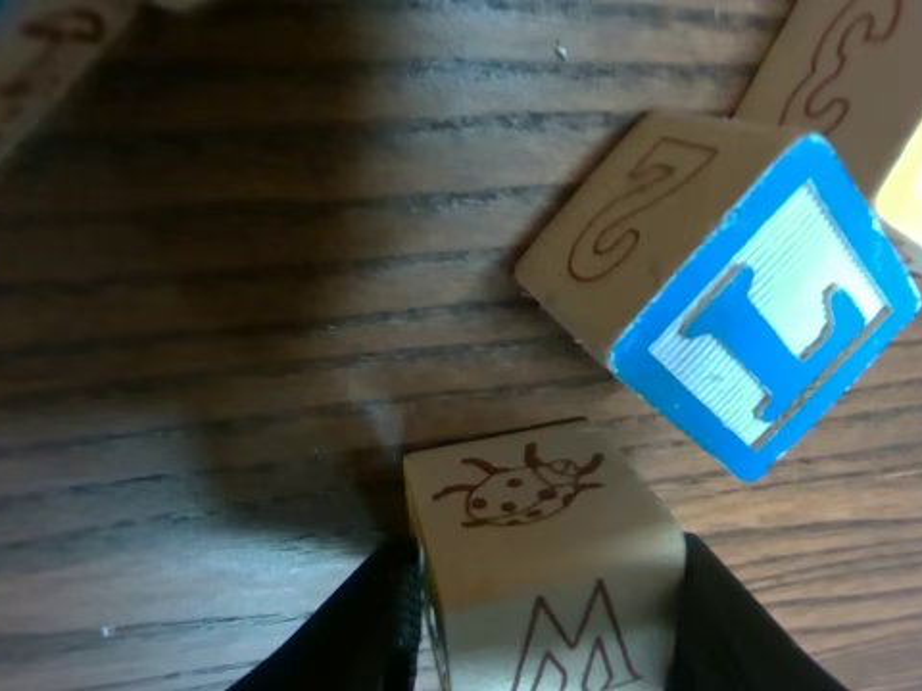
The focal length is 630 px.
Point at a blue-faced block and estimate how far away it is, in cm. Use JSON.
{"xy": [715, 269], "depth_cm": 6.1}
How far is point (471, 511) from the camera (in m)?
0.08
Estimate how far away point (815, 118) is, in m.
0.07
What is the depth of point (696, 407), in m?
0.07
